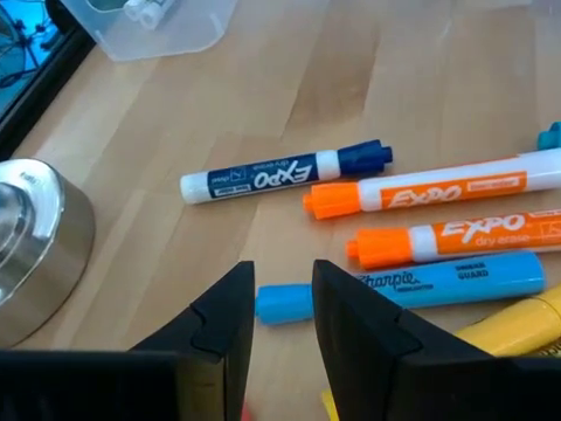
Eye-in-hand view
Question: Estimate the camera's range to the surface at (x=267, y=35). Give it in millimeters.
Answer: It's roughly 313 mm from the lens.

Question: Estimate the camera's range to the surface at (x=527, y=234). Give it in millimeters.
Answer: It's roughly 168 mm from the lens.

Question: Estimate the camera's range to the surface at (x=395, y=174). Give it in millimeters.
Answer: It's roughly 214 mm from the lens.

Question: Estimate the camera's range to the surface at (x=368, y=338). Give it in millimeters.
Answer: It's roughly 71 mm from the lens.

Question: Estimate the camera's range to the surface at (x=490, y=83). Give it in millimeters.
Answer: It's roughly 233 mm from the lens.

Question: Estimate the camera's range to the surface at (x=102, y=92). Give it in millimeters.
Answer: It's roughly 327 mm from the lens.

